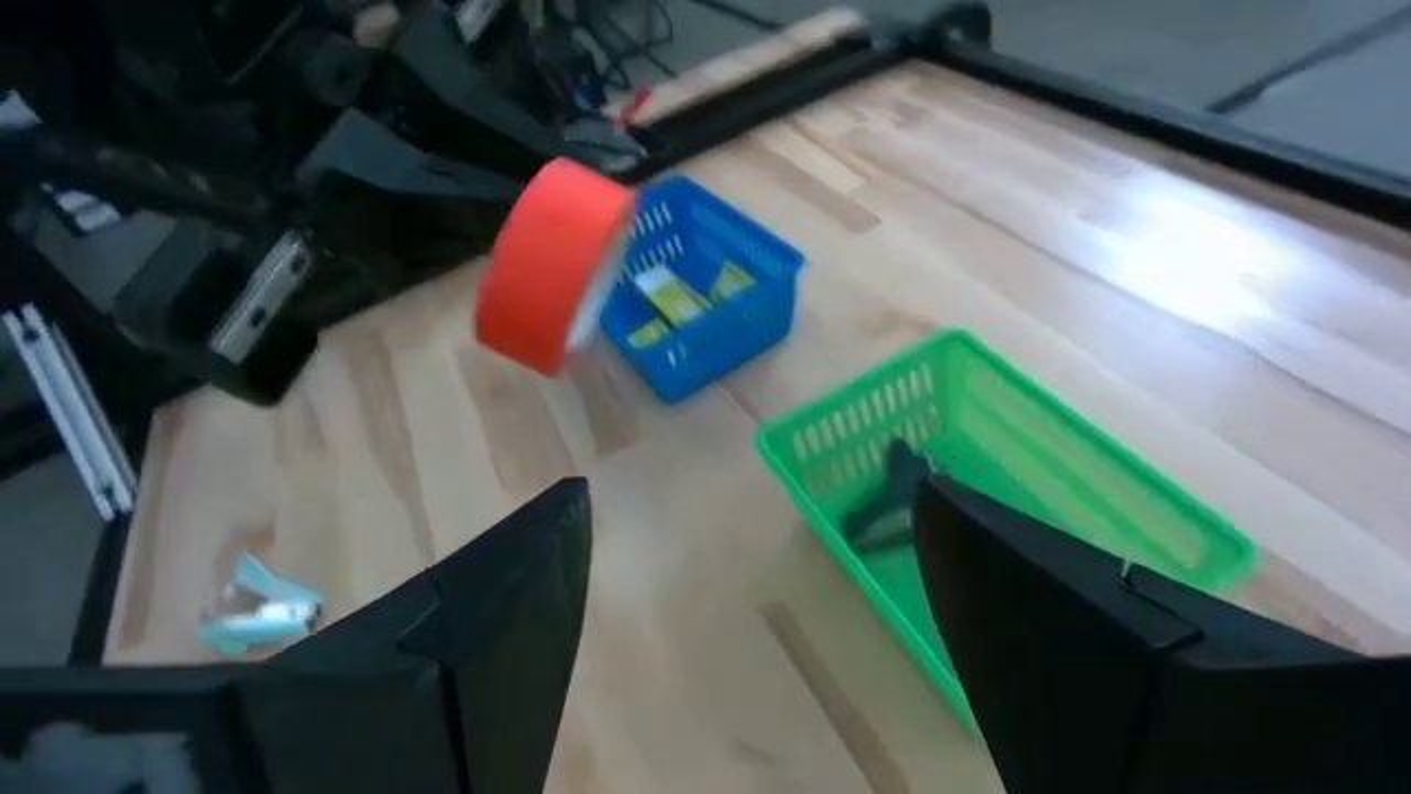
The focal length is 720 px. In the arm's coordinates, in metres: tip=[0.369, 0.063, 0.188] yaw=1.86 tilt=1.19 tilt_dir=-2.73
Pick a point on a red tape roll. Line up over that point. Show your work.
Red tape roll: pixel (556, 256)
Where the gripper would land: below the picture
Gap right in the picture ~ -0.054 m
Gap up in the picture ~ 0.104 m
Picture right, in the arm's axes = (cos(yaw), sin(yaw)) = (cos(1.86), sin(1.86)) = (-0.285, 0.958)
Picture up, in the arm's axes = (-sin(yaw), cos(yaw)) = (-0.958, -0.285)
Move = gap right * picture right + gap up * picture up = -0.054 * (-0.285, 0.958) + 0.104 * (-0.958, -0.285) = (-0.084, -0.081) m
New position = tip + move = (0.369, 0.063) + (-0.084, -0.081) = (0.285, -0.018) m
Distance to move = sqrt((-0.084)**2 + (-0.081)**2) = 0.117 m
Lined up before moving (within 0.02 m)? 0.117 >= 0.02, so no
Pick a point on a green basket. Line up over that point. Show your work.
Green basket: pixel (949, 398)
Where the gripper would land: below the picture
Gap right in the picture ~ 0.061 m
Gap up in the picture ~ 0.185 m
Picture right, in the arm's axes = (cos(yaw), sin(yaw)) = (cos(1.86), sin(1.86)) = (-0.285, 0.958)
Picture up, in the arm's axes = (-sin(yaw), cos(yaw)) = (-0.958, -0.285)
Move = gap right * picture right + gap up * picture up = 0.061 * (-0.285, 0.958) + 0.185 * (-0.958, -0.285) = (-0.195, 0.006) m
New position = tip + move = (0.369, 0.063) + (-0.195, 0.006) = (0.174, 0.069) m
Distance to move = sqrt((-0.195)**2 + 0.006**2) = 0.195 m
Lined up before moving (within 0.02 m)? 0.195 >= 0.02, so no
